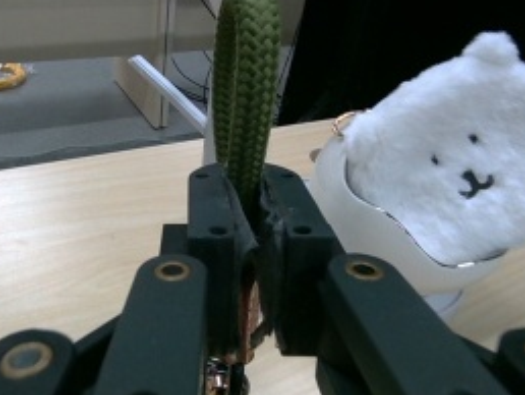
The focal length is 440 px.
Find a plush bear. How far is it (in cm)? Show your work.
Pixel: (467, 149)
Opposite edges: (417, 78), (521, 244)
Size in pixels = sqrt((521 - 417)^2 + (244 - 78)^2) = 196 px
True size ≈ 12.1 cm
Depth = focal length * true size / size in pixels = 440 * 12.1 / 196 = 27.2 cm
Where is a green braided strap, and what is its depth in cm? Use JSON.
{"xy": [249, 19], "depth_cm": 8.4}
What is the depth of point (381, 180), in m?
0.266
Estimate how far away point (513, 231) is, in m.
0.266
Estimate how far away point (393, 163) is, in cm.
26.4
